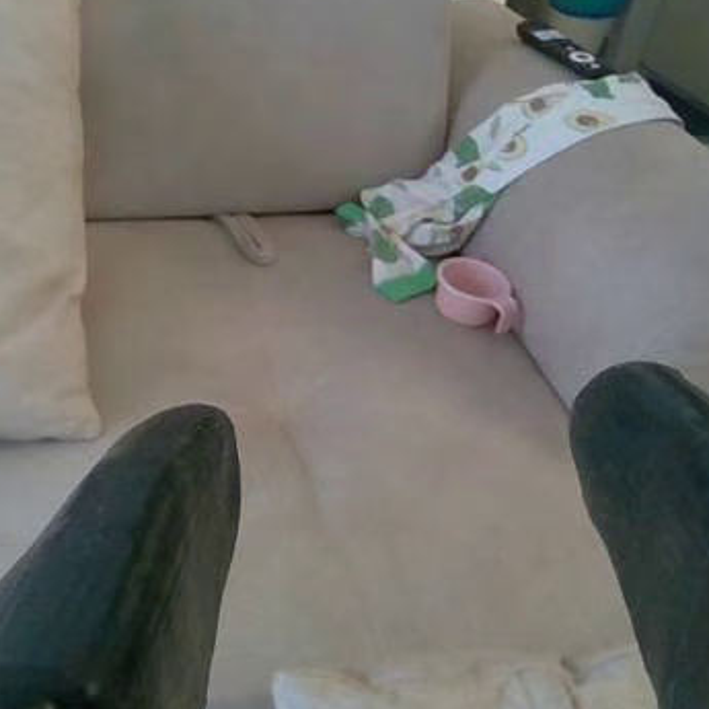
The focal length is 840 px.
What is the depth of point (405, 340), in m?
0.856
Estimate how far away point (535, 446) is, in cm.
76.7
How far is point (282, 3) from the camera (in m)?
0.920
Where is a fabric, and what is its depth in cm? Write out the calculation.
Location: (422, 218)
Edge pixels: (370, 258), (640, 78)
Size in the image = √((640 - 370)² + (258 - 78)²) = 324 px
Physical size ≈ 38.2 cm
Depth = focal length × physical size / size in the image = 840 × 38.2 / 324 = 99.0 cm
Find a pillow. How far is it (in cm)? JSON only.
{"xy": [642, 251], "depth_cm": 78.1}
